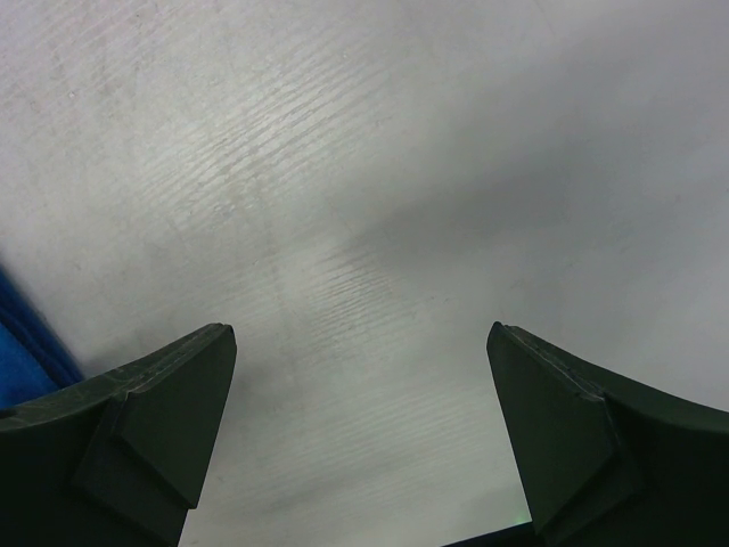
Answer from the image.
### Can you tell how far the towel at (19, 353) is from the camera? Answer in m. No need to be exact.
0.23 metres from the camera.

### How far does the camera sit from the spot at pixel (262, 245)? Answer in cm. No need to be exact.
Depth: 21 centimetres.

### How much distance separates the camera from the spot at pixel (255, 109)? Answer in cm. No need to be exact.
That's 19 centimetres.

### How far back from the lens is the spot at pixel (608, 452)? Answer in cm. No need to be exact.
I'd say 8 centimetres.

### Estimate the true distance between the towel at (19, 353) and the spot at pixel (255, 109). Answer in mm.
179 millimetres

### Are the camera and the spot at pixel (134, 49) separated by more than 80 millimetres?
yes

